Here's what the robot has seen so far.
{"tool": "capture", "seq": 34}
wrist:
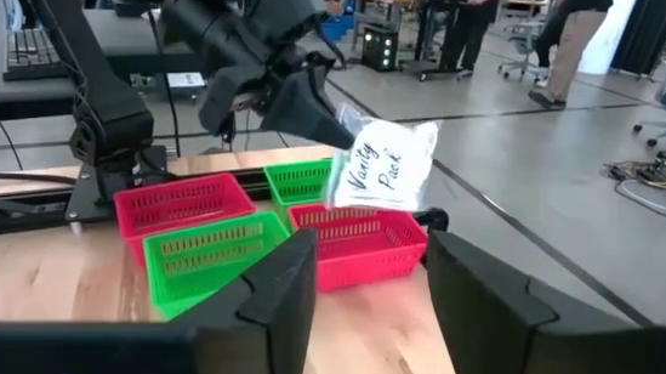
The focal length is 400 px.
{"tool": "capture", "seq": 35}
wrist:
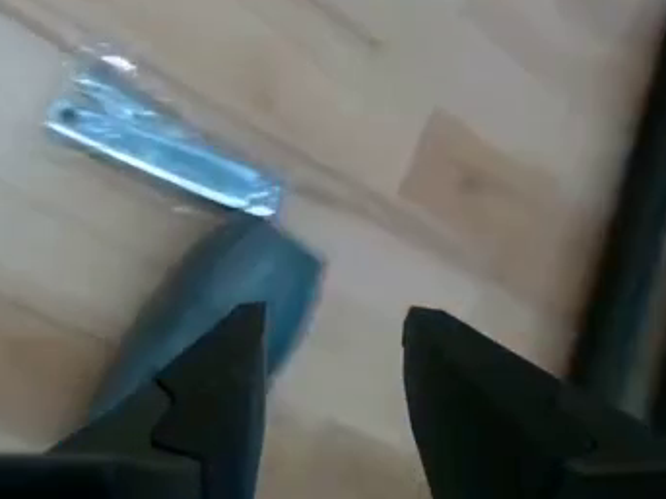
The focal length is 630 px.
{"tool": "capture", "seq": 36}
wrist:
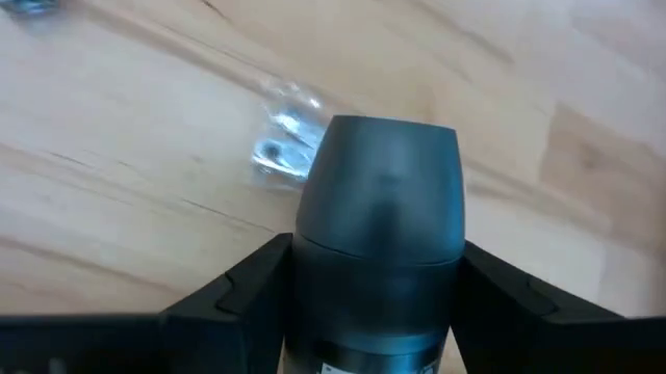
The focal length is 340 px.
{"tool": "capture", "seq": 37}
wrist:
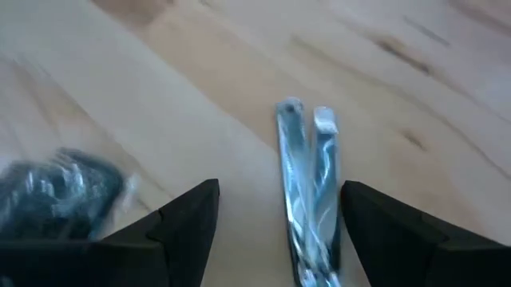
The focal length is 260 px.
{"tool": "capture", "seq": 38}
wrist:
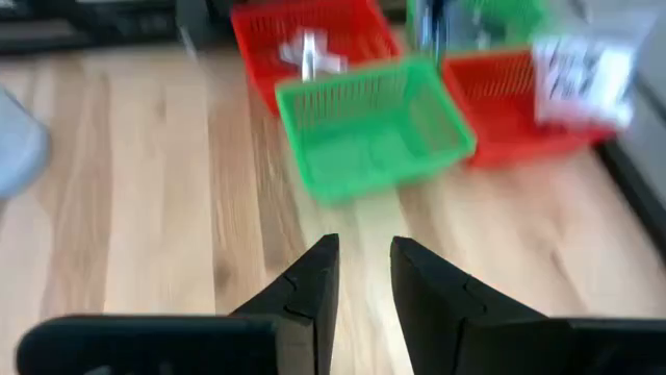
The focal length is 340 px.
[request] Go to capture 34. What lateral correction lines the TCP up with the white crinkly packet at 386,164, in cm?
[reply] 3.2 to the right
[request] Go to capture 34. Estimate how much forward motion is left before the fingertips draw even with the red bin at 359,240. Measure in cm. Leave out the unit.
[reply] 38.1
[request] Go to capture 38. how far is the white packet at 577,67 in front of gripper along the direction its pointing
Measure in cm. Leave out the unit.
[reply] 23.3
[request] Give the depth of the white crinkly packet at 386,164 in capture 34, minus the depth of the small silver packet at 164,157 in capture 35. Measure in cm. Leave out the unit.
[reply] 13.0
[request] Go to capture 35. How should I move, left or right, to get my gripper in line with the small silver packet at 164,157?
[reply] left
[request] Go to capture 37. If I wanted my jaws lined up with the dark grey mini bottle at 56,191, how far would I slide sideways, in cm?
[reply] 8.9 to the left
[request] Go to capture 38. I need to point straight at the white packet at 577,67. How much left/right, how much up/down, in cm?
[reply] 21.4 to the right, 5.1 up
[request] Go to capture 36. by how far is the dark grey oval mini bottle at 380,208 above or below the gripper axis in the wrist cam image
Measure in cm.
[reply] 2.6 up
